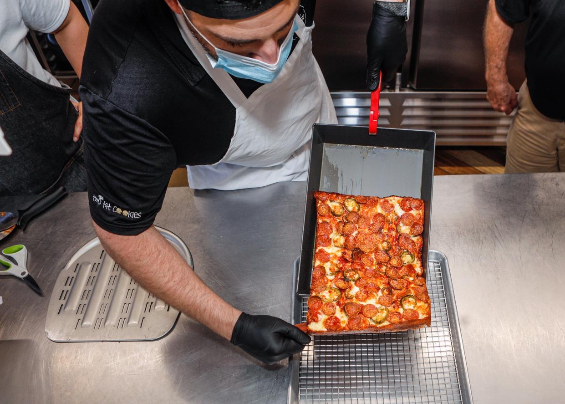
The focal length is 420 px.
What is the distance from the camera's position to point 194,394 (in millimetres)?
1203

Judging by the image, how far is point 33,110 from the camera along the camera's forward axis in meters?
1.70

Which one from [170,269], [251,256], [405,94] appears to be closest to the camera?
[170,269]

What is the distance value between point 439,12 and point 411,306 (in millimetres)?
2016

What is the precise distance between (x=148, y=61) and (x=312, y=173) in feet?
1.99

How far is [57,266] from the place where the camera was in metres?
1.52

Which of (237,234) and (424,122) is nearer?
(237,234)

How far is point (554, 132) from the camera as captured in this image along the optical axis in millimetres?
2076

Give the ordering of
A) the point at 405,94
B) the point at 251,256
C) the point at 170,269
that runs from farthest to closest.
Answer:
1. the point at 405,94
2. the point at 251,256
3. the point at 170,269

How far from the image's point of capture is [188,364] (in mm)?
1262

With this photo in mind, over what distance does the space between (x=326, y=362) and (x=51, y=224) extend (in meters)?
1.19

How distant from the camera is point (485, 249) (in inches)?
56.4

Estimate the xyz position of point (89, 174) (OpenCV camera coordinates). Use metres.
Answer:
(-0.49, -0.07, 1.07)

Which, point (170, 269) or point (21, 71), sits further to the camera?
point (21, 71)

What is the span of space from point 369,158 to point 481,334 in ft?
2.10

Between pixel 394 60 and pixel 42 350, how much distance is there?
4.92 ft

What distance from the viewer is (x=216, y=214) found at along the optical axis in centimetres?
163

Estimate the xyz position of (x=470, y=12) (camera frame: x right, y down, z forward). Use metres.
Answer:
(1.12, -1.13, 2.51)

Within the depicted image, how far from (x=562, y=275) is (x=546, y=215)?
24 cm

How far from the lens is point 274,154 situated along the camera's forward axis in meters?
1.57

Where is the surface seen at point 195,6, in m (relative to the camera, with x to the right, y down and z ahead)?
(-0.17, -0.39, 0.83)

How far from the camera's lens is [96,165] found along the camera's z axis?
1029 mm

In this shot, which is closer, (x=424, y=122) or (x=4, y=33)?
(x=4, y=33)
